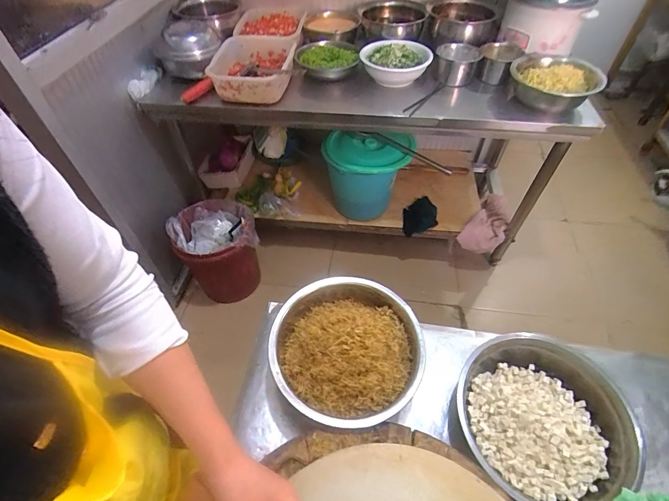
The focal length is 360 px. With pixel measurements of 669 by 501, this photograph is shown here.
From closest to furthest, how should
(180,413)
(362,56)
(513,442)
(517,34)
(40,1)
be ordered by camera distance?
(180,413), (513,442), (362,56), (517,34), (40,1)

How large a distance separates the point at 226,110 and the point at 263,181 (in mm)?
627

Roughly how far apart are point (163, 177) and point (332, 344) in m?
1.20

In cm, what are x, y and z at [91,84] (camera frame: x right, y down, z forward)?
(-85.9, -58.7, 126.9)

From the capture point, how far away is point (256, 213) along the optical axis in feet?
5.33

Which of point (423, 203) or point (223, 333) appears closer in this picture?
point (223, 333)

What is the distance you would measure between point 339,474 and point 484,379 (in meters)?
0.29

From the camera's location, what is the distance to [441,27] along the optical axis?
1.47m

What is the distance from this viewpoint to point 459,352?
25.24 inches

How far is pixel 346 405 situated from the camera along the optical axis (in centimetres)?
52.1

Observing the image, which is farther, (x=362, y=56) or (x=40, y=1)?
(x=40, y=1)

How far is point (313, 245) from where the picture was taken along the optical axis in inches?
76.54

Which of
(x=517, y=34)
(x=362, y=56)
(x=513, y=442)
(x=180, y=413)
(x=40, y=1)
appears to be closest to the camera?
(x=180, y=413)

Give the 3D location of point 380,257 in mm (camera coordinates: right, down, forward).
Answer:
(234, 35, 1808)

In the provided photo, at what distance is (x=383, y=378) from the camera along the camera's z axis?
20.53 inches

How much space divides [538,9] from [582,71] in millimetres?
275

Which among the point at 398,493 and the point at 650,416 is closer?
the point at 398,493

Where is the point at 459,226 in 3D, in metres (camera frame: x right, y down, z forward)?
(0.571, -0.112, 1.640)

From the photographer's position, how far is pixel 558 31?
4.800 feet

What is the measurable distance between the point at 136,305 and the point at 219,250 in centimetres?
103.8

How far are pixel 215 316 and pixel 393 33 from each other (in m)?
1.38

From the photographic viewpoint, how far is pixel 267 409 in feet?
1.90

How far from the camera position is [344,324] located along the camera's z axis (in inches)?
21.20
